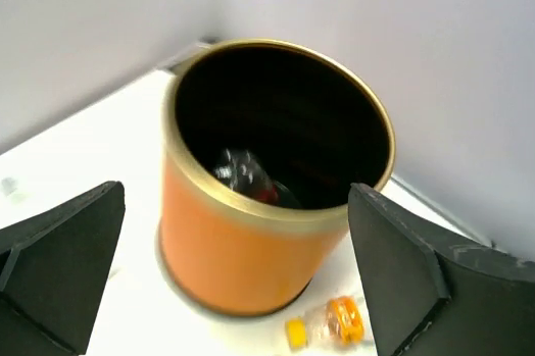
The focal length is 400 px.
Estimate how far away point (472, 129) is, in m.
0.62
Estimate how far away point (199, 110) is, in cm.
45.9
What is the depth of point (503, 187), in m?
0.63
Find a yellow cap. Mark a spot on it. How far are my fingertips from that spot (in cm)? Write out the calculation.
Where the fingertips would meet: at (234, 191), depth ≈ 14.9 cm
Yellow cap: at (295, 331), depth ≈ 48.6 cm
Ahead = object depth - fingertip depth = 48.6 - 14.9 = 33.7 cm
Right of the fingertips ≈ 6.3 cm
Down from the fingertips ≈ 20.8 cm
Total distance = sqrt(ahead^2 + right^2 + down^2) = sqrt(33.7^2 + 6.3^2 + 20.8^2) = 40.1 cm
